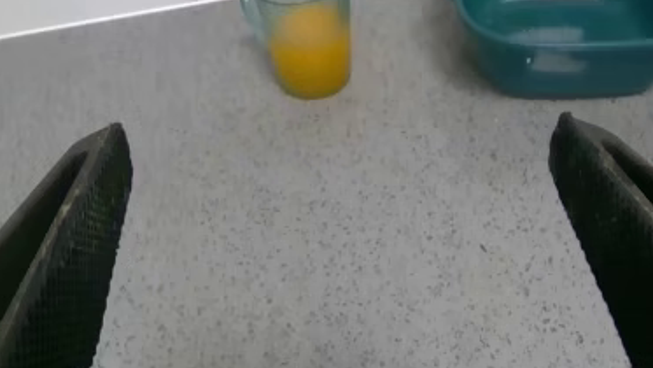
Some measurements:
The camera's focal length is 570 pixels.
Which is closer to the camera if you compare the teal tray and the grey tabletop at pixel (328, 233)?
The grey tabletop
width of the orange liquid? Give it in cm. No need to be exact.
7 centimetres
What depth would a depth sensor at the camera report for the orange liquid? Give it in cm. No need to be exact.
50 centimetres
